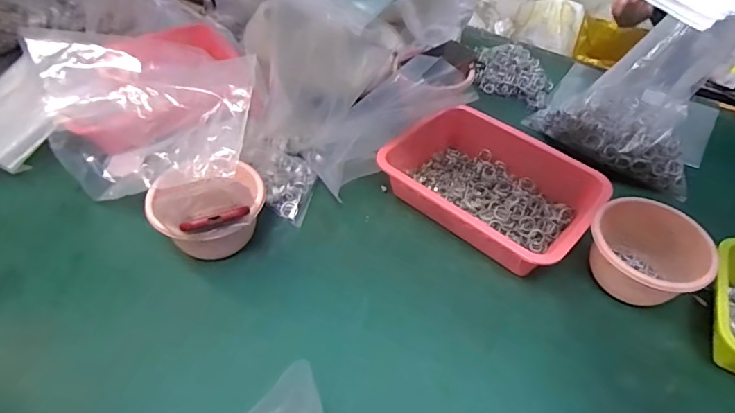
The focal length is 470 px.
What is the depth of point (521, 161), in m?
0.703
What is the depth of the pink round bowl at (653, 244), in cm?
64.2
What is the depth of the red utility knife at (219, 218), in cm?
56.4
